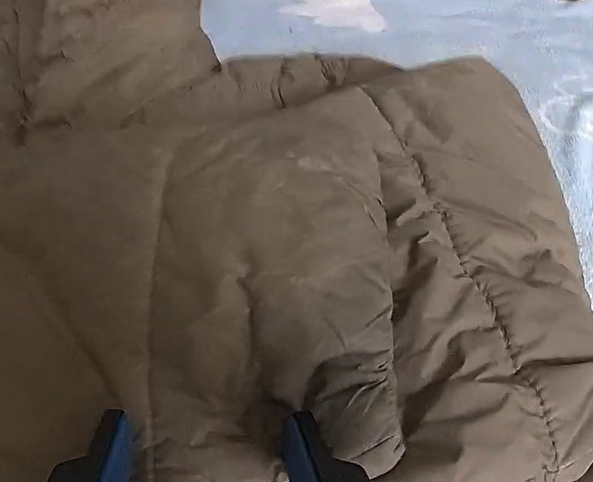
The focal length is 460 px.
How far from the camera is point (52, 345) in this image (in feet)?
0.39

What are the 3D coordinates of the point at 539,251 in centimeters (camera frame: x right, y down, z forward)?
(9.3, 0.1, 15.8)

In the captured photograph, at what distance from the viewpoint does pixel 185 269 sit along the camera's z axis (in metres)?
0.13

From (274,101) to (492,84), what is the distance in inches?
4.43

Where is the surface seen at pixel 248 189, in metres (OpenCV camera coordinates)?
(-0.015, -0.016, 0.141)

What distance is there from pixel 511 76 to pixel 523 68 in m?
0.02

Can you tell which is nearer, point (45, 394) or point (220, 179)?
point (45, 394)

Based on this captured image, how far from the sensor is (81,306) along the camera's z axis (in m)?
0.12

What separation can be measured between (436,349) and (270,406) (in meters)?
0.06

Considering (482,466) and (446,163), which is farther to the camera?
(446,163)

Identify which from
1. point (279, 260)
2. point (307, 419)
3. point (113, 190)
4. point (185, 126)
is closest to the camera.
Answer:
point (307, 419)

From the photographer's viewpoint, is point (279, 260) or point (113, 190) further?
point (113, 190)

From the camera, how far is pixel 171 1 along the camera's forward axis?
0.793ft

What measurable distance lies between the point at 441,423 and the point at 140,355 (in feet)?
0.29

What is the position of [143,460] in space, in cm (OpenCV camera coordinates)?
(-3.8, 5.6, 10.3)

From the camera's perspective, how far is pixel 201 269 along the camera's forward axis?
0.13 metres

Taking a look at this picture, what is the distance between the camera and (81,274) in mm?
129

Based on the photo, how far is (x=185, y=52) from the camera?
257 mm

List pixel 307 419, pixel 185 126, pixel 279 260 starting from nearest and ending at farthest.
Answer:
1. pixel 307 419
2. pixel 279 260
3. pixel 185 126

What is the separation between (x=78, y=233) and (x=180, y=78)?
151 mm

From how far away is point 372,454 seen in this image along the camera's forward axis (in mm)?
109

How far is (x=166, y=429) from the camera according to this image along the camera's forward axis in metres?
0.11

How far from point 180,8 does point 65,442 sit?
0.24 meters
